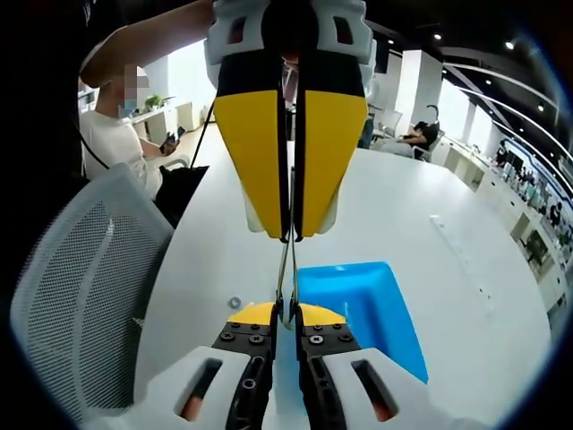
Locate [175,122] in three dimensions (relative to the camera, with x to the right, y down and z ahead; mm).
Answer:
(-2110, -1810, 2743)

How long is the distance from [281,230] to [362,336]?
0.208 meters

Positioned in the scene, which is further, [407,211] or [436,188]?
[436,188]

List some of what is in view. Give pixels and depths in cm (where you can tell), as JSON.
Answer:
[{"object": "container", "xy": [366, 304], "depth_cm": 21.8}, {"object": "tweezers", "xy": [287, 261]}, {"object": "mesh chair", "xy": [81, 268]}]

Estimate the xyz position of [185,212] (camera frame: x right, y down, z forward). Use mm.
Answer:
(-202, -12, 333)

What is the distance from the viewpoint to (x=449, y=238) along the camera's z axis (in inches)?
13.03

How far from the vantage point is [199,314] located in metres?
0.192

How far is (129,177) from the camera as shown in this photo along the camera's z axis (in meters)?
0.212

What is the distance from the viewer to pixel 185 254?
0.259 meters

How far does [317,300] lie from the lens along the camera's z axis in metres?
0.222

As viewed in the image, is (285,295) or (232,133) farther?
(285,295)

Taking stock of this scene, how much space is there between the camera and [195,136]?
302.6cm

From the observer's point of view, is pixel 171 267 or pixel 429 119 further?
pixel 429 119

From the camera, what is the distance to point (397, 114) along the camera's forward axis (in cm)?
260.3

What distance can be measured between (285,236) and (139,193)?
0.974ft

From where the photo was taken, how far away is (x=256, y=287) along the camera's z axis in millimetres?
234

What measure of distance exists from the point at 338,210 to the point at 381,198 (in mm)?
145

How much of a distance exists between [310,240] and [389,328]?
0.183m
